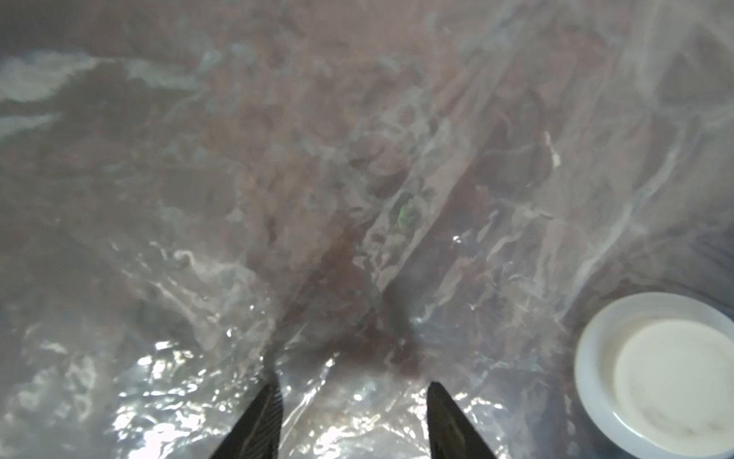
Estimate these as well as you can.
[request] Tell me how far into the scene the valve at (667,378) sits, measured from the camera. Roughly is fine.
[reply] 4 inches
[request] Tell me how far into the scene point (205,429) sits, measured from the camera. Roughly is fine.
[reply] 4 inches
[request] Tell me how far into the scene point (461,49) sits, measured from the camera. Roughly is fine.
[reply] 4 inches
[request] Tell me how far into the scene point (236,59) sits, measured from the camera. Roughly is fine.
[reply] 3 inches
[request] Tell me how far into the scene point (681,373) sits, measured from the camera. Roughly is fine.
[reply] 4 inches
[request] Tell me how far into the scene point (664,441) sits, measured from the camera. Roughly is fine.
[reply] 4 inches
